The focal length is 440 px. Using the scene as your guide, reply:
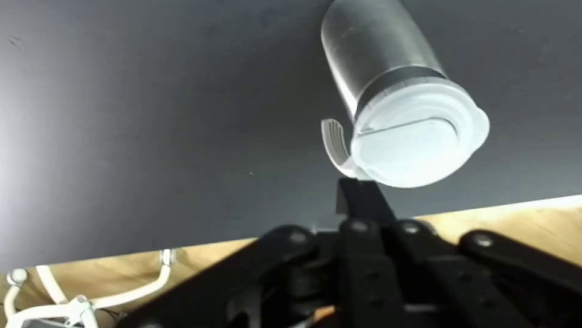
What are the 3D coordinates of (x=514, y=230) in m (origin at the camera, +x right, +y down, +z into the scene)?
(0.863, 0.257, 1.745)

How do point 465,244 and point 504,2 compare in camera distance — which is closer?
point 465,244

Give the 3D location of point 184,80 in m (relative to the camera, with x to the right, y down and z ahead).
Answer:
(-0.131, -0.103, 0.543)

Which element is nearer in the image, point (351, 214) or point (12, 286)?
point (351, 214)

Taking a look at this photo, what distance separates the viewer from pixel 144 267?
182.0cm

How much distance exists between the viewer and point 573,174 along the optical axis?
0.662m

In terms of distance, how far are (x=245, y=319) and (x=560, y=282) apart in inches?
2.88

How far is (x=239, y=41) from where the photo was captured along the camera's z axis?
51.7cm

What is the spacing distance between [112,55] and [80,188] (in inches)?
8.69

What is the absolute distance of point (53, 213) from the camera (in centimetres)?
66.4

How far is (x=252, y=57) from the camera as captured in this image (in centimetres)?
53.0

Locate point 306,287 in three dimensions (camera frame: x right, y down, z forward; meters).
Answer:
(0.004, 0.034, 0.123)

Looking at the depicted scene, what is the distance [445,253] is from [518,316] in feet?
0.099

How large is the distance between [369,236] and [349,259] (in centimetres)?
1.9

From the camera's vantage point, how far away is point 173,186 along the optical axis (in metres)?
0.642

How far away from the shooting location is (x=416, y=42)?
1.202 ft

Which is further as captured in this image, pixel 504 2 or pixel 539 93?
pixel 539 93

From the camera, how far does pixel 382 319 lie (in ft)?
0.273

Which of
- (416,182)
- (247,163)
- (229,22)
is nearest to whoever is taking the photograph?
(416,182)

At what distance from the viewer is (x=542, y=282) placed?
10.7 cm

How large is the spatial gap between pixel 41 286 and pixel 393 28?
6.356 ft

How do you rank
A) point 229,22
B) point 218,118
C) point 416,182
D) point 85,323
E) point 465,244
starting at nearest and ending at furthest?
point 465,244, point 416,182, point 229,22, point 218,118, point 85,323

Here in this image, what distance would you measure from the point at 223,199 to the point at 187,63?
8.58 inches
